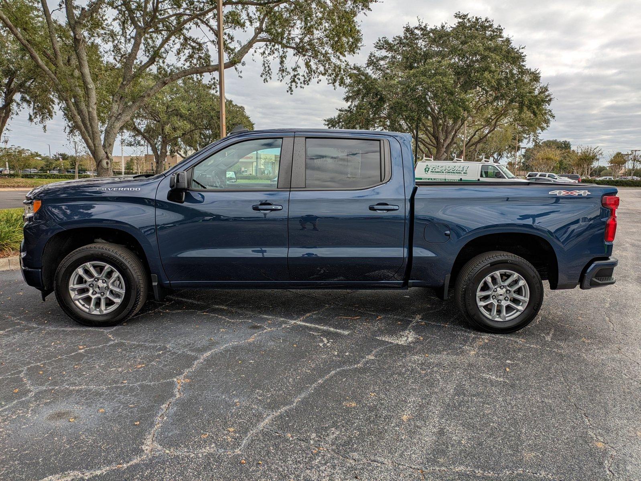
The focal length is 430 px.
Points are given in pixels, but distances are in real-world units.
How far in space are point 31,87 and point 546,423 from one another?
36.3m

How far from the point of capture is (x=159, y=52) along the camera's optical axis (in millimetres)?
15234

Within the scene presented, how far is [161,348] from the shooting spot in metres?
3.80

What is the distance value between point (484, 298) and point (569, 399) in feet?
4.34

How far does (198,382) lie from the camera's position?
3.18 metres

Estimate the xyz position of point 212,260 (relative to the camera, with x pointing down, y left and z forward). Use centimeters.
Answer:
(20, 105, 421)

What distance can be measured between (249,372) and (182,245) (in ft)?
4.95

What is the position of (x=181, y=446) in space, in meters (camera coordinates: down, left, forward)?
(1.17, 0.79, 2.45)

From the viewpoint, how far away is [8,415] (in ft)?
8.99

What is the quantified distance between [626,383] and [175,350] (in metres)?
3.61

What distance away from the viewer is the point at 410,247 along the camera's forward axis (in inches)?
165

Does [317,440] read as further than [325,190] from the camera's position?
No

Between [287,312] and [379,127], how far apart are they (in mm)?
27617

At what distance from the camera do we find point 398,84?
2591 centimetres

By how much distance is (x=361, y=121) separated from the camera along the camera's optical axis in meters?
27.7

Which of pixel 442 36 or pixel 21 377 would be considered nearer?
pixel 21 377

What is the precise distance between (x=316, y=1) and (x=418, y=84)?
11.8 meters

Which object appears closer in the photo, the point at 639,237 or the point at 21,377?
the point at 21,377

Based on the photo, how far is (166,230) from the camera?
4.17m

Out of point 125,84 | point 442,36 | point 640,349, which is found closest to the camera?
point 640,349

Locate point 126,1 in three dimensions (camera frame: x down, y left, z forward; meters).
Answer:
(-7.79, 6.29, 14.04)

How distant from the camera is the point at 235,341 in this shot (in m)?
3.95

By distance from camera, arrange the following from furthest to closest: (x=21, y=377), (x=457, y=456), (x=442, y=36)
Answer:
(x=442, y=36) > (x=21, y=377) > (x=457, y=456)
